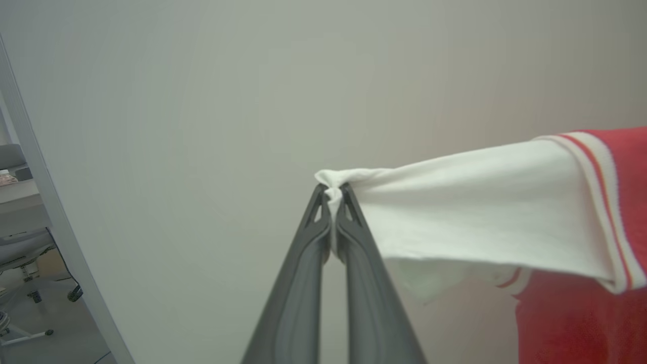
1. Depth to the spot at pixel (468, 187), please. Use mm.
Maybe 107 mm.
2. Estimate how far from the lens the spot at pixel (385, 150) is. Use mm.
The spot at pixel (385, 150) sits about 265 mm away.
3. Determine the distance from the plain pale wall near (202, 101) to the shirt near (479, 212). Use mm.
270 mm
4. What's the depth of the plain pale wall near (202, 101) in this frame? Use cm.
The plain pale wall near (202, 101) sits about 26.5 cm away.
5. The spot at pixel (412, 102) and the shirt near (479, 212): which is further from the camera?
The spot at pixel (412, 102).
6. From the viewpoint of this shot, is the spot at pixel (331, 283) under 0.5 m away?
Yes
